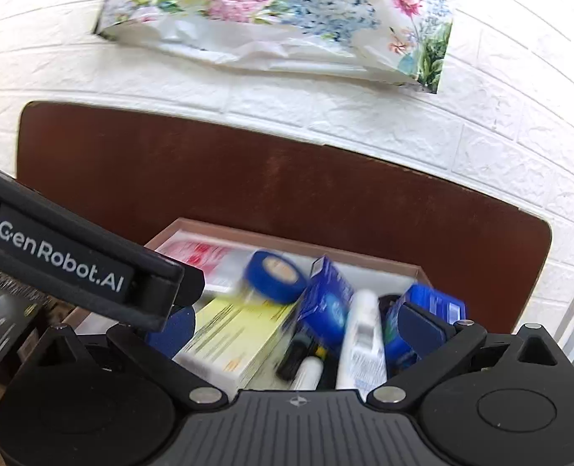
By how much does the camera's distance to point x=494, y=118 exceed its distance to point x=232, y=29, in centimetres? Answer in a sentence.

In this image, point x=494, y=118 is behind point x=232, y=29 by roughly 4.5 centimetres.

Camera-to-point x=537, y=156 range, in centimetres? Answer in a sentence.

By my estimate, point x=537, y=156 is 35.0 centimetres from the camera.

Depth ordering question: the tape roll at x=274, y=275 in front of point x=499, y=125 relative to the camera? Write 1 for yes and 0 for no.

1

